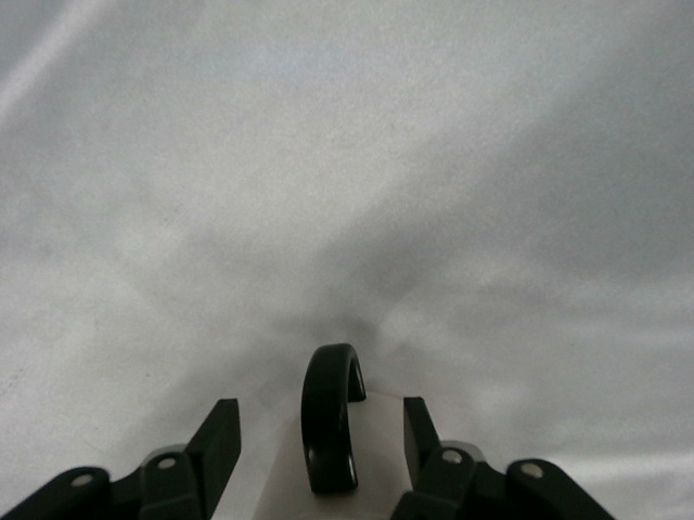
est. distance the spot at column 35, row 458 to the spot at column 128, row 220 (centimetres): 15.3
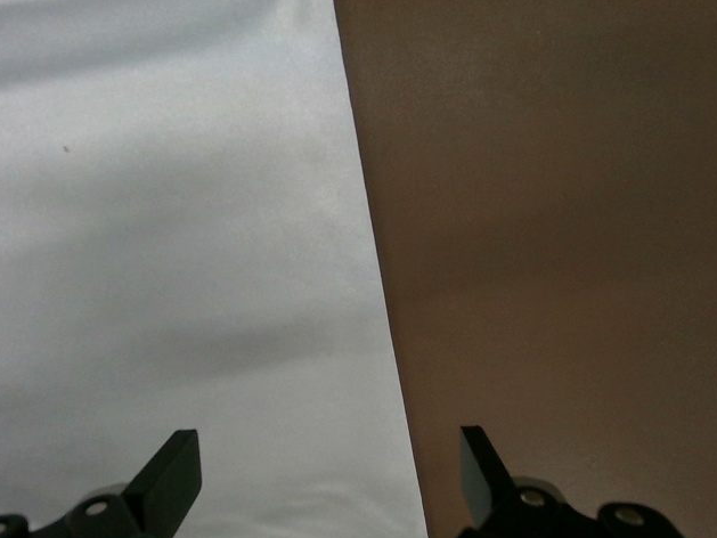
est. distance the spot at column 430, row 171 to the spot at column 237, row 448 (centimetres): 21.8
